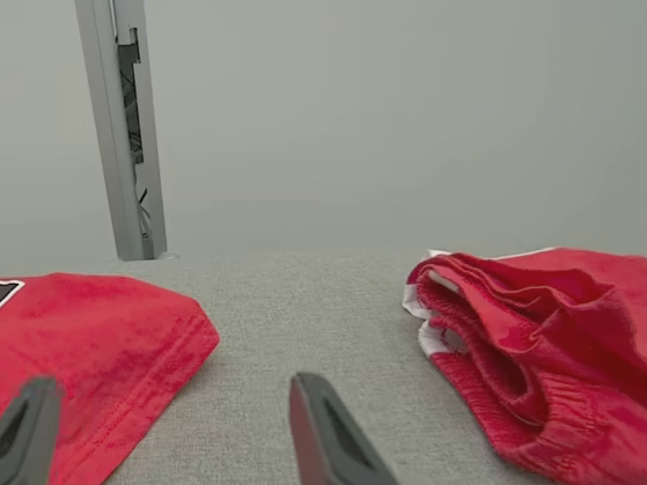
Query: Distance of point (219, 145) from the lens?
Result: roughly 69.4cm
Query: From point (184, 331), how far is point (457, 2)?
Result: roughly 55.0cm
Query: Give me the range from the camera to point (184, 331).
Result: roughly 25.6cm
